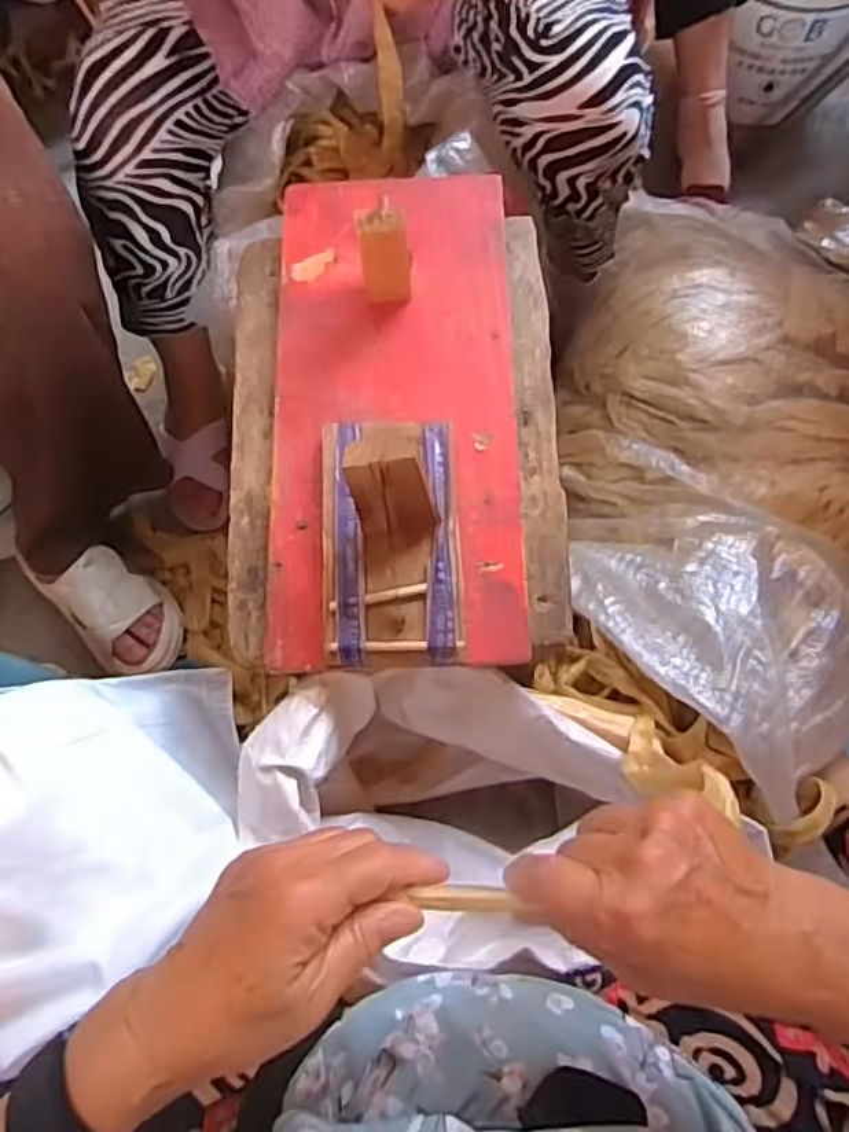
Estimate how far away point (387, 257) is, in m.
0.52
